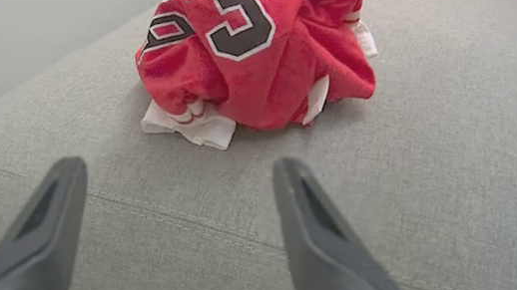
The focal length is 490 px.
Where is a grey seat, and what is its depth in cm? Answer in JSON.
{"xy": [471, 168], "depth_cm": 31.0}
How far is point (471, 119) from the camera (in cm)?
35.8
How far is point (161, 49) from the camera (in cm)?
34.7
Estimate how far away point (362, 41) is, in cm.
37.6
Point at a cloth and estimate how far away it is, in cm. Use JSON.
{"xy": [250, 44], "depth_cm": 30.4}
